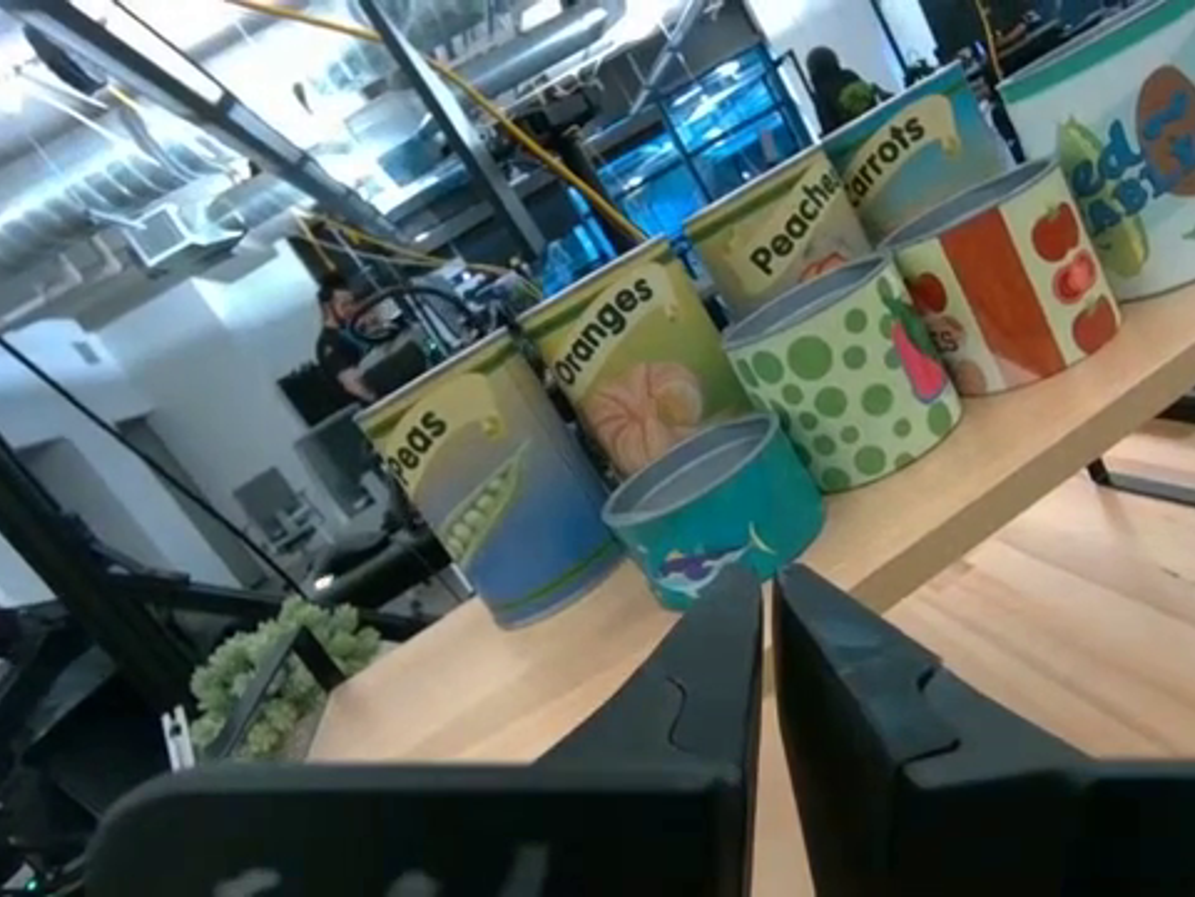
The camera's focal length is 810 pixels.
How wide should I open the fingers to get around one of the cans (inches)? A rough figure will do. Return JSON.
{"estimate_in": 2}
